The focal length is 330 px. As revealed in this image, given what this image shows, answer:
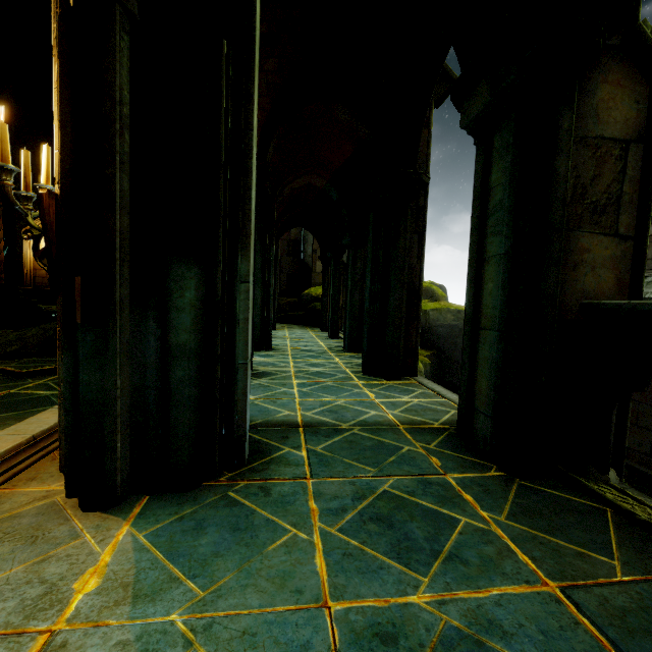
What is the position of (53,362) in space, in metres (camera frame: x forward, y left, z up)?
(6.30, 5.27, -0.70)

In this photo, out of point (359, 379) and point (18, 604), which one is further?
point (359, 379)

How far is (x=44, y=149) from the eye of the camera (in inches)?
89.0

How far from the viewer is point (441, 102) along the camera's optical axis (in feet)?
19.1

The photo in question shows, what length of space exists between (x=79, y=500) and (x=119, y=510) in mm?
236

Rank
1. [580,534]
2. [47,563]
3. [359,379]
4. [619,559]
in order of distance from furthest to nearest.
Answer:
[359,379] → [580,534] → [619,559] → [47,563]

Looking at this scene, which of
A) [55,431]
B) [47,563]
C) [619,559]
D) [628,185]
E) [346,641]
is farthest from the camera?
[55,431]

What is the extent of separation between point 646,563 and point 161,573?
2.35 meters

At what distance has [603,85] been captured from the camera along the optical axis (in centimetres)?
233

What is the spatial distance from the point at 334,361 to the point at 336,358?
384 mm

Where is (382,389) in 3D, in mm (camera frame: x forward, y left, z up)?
(4836, -839, -945)

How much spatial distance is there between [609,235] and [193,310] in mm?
3010

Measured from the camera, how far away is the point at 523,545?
1.72 meters

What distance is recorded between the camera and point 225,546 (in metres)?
1.63

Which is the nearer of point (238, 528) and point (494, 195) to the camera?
point (238, 528)

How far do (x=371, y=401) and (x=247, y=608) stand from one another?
9.95 feet

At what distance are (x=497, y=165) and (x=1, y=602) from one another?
3922mm

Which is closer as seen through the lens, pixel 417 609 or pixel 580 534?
pixel 417 609

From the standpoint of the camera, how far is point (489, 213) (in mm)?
2812

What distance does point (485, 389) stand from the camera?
2793 millimetres

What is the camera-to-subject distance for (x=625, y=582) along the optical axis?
1.51 metres

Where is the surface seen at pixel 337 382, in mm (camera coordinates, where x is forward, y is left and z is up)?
(5141, -185, -892)

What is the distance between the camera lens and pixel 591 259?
7.92ft
